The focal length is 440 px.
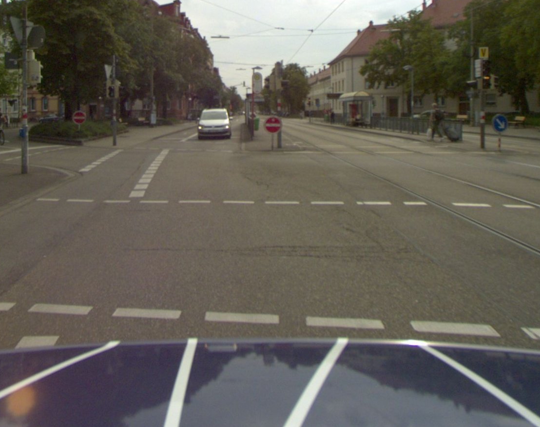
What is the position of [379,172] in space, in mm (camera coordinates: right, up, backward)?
(2719, 1150, -12284)

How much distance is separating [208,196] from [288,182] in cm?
261

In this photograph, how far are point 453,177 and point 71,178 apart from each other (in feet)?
30.3

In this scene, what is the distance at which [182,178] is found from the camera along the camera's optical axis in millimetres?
10358

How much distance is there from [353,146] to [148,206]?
14.5 meters

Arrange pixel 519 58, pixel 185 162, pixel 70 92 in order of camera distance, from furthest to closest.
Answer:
pixel 519 58 → pixel 70 92 → pixel 185 162

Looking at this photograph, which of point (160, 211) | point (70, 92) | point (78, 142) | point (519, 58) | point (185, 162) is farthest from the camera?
point (519, 58)

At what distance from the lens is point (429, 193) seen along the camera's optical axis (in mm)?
9335

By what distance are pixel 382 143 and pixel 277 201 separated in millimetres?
15661

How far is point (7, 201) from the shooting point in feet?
25.4

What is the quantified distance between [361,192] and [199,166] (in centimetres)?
577

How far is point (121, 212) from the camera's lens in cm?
735

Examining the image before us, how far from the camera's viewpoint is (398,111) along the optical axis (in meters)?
70.1

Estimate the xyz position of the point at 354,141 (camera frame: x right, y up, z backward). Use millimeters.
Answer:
(4121, 3754, -23669)

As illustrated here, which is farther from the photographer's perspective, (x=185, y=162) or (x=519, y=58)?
(x=519, y=58)

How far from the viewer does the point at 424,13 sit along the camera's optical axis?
60.8 metres

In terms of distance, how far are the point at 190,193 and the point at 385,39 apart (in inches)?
2438

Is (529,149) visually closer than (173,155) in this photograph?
No

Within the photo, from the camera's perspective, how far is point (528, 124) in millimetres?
36323

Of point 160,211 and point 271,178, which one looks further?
point 271,178

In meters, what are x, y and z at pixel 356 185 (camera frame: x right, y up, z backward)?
(1.76, 0.64, -10.06)

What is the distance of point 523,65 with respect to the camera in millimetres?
36559

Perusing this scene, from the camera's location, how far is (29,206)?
25.2 feet
